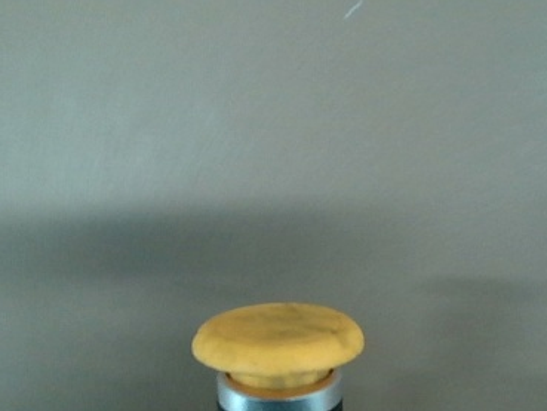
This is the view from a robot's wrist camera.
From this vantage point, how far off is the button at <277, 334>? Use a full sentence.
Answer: The depth of the button at <277, 334> is 13.6 centimeters.
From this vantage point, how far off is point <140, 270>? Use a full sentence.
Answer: The depth of point <140, 270> is 24.9 centimeters.
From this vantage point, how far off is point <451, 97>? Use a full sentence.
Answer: The depth of point <451, 97> is 21.9 centimeters.
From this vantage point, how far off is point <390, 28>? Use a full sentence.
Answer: The depth of point <390, 28> is 22.2 centimeters.
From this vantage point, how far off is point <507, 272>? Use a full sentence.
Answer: The depth of point <507, 272> is 21.7 centimeters.
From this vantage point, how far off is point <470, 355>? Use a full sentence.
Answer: The depth of point <470, 355> is 22.3 centimeters.
